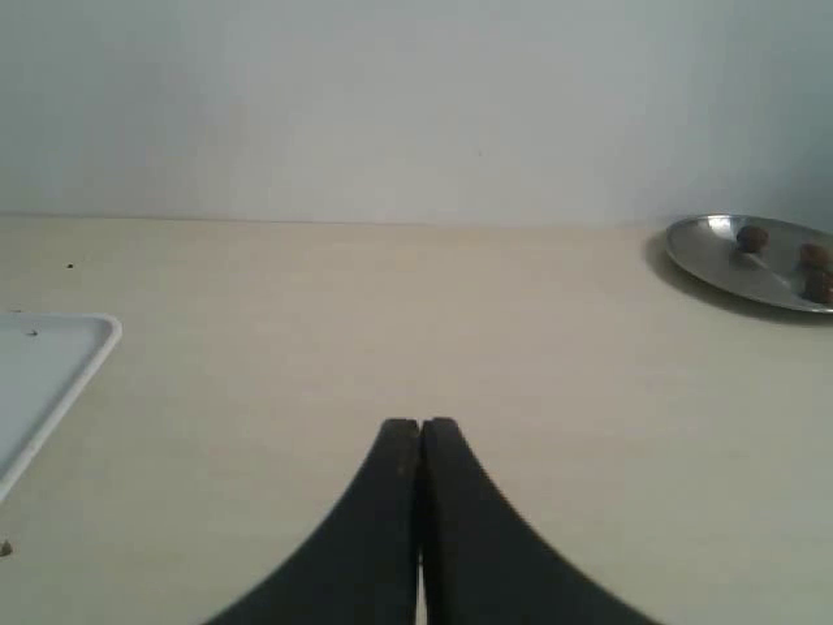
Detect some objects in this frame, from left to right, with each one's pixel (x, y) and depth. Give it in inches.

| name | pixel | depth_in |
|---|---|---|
| white tray | [46, 361] | 18.0 |
| round metal plate | [704, 248] | 25.9 |
| small brown ball | [750, 238] | 25.7 |
| small brown ball | [812, 255] | 24.3 |
| small brown ball | [819, 284] | 22.8 |

